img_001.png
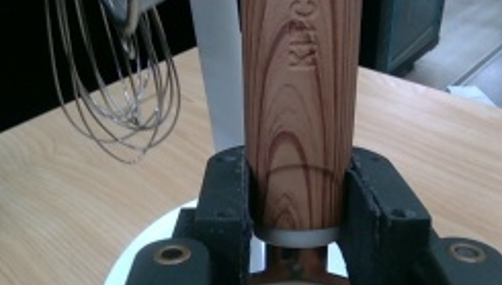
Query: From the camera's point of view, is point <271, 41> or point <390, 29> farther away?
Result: point <390, 29>
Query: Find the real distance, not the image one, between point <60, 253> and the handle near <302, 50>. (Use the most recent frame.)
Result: 32.7 cm
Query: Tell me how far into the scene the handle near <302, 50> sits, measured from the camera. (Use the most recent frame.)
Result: 8.8 cm
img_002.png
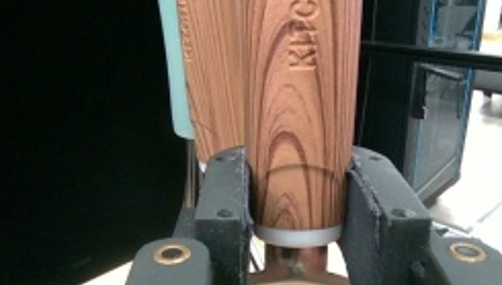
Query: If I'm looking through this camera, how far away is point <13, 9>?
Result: 104.8 cm
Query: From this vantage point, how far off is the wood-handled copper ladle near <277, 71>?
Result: 9.1 cm
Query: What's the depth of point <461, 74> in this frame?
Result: 149.6 cm
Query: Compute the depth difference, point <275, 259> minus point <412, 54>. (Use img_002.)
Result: -110.8 cm
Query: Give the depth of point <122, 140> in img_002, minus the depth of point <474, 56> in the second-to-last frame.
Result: -79.1 cm
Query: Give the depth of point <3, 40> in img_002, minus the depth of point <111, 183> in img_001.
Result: 63.0 cm
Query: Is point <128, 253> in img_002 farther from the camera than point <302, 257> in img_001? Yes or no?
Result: yes
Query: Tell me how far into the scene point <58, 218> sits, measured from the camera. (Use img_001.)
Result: 38.9 cm
